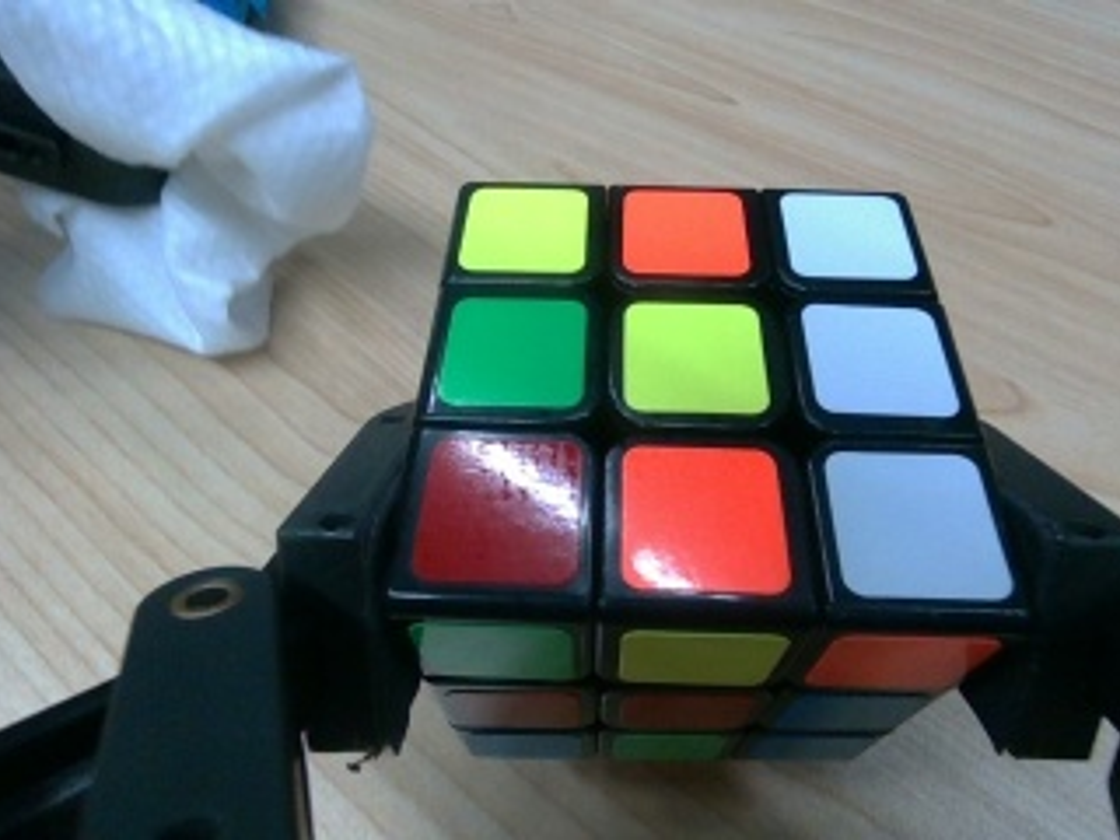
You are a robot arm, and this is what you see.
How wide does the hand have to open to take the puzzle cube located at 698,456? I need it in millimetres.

57 mm.

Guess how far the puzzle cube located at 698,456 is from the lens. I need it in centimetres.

7.6 cm.

